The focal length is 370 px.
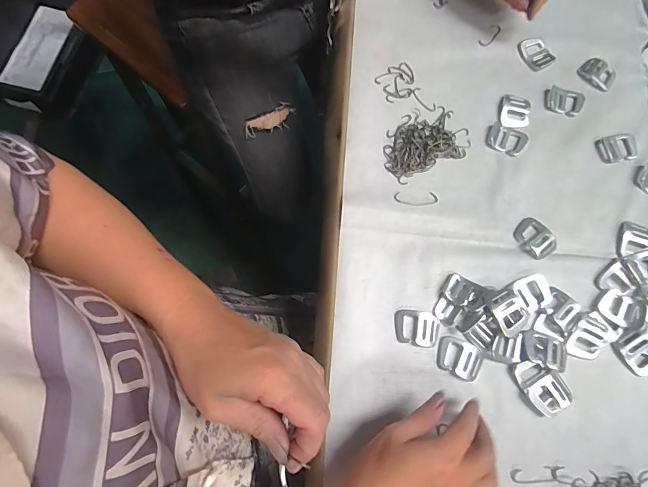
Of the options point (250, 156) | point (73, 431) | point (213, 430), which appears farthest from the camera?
point (250, 156)

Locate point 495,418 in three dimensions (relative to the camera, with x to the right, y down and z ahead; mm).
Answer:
(168, 172, 365)

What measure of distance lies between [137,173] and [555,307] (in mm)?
1236

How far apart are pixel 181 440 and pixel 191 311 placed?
83mm

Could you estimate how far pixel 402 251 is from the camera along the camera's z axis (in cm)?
40.5

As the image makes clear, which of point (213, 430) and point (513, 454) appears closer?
point (213, 430)

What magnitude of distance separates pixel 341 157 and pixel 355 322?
18.7cm

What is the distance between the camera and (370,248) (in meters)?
0.405

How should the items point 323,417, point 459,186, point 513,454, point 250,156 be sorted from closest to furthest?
1. point 323,417
2. point 513,454
3. point 459,186
4. point 250,156

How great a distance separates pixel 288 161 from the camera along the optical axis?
62.7cm

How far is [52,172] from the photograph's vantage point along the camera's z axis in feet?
0.935

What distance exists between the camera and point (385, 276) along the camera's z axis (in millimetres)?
398

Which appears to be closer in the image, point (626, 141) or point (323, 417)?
point (323, 417)

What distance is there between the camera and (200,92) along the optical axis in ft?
1.942

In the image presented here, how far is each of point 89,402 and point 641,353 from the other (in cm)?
48.0

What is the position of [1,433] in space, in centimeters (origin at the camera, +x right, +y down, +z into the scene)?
(-13.2, 7.8, 15.3)

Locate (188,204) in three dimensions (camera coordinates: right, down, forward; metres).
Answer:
(-0.451, -0.130, 1.236)

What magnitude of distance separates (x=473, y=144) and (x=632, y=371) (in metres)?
0.290

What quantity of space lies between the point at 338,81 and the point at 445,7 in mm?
180

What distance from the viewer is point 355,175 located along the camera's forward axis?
0.424 m

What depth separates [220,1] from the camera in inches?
20.92

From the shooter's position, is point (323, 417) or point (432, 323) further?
point (432, 323)

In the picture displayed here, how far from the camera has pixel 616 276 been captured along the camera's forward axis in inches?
15.76
